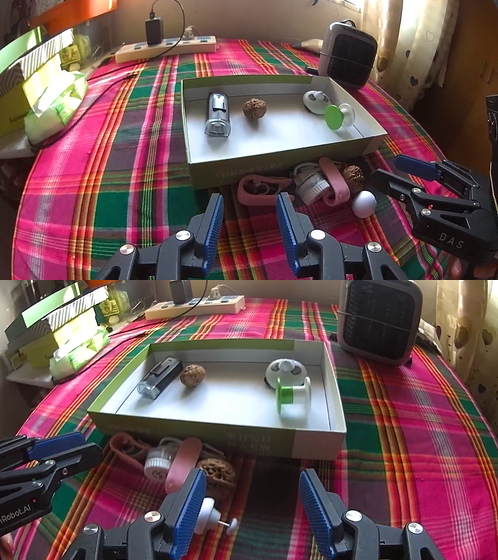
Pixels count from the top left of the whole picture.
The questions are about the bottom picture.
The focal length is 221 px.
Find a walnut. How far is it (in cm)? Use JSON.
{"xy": [192, 374], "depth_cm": 23.2}
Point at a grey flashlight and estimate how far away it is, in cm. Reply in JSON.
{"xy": [159, 378], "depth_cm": 24.0}
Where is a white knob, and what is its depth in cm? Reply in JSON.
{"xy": [207, 514], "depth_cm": 12.5}
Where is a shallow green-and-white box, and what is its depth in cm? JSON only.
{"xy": [195, 424], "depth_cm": 16.1}
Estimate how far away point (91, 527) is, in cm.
6.1
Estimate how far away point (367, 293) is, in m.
0.22
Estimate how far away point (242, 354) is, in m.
0.27
